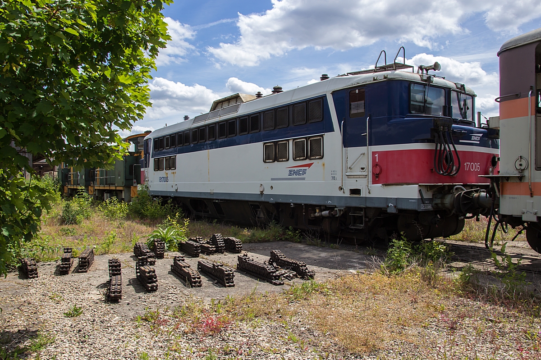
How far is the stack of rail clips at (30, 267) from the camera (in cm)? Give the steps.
Opposite edges: (29, 257), (29, 278)
True size ≈ 33.4 cm
Size in the image = 278 − 257 = 21 px
Focal length ≈ 390 px
Distance = focal length × true size ÷ size in the image = 390 × 33.4 ÷ 21 = 620.3 cm
